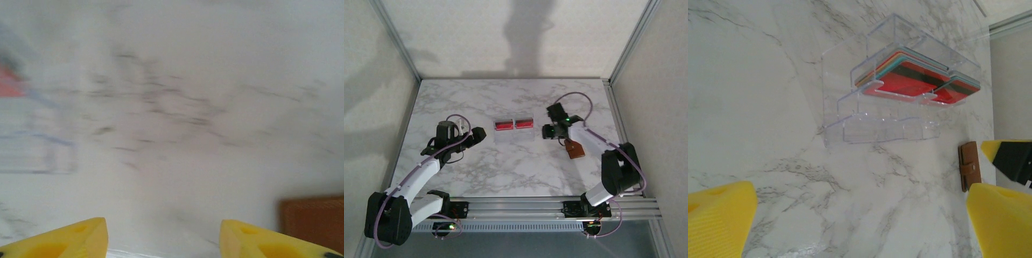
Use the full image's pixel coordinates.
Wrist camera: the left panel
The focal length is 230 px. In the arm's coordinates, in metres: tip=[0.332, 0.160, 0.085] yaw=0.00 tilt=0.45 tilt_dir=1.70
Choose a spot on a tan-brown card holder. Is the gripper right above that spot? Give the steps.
Tan-brown card holder: at (317, 221)
Spot straight below the gripper: (170, 192)
Gap right in the picture ~ 0.103 m
Gap up in the picture ~ -0.018 m
Picture right, in the arm's axes = (cos(yaw), sin(yaw)) = (cos(0.00), sin(0.00)) = (1.000, 0.000)
Picture up, in the arm's axes = (-sin(yaw), cos(yaw)) = (0.000, 1.000)
Move = gap right * picture right + gap up * picture up = 0.103 * (1.000, 0.000) + (-0.018) * (0.000, 1.000) = (0.103, -0.018) m
New position = tip + move = (0.332, 0.160) + (0.103, -0.018) = (0.435, 0.142) m
Distance to move = sqrt(0.103**2 + (-0.018)**2) = 0.105 m
Lined up (within 0.02 m)? 0.105 >= 0.02, so no
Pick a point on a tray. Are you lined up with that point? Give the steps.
Tray: at (11, 134)
Spot straight below the gripper: (170, 192)
Gap right in the picture ~ -0.123 m
Gap up in the picture ~ 0.042 m
Picture right, in the arm's axes = (cos(yaw), sin(yaw)) = (cos(0.00), sin(0.00)) = (1.000, 0.000)
Picture up, in the arm's axes = (-sin(yaw), cos(yaw)) = (0.000, 1.000)
Move = gap right * picture right + gap up * picture up = -0.123 * (1.000, 0.000) + 0.042 * (0.000, 1.000) = (-0.123, 0.042) m
New position = tip + move = (0.332, 0.160) + (-0.123, 0.042) = (0.209, 0.202) m
Distance to move = sqrt((-0.123)**2 + 0.042**2) = 0.130 m
Lined up (within 0.02 m)? 0.130 >= 0.02, so no
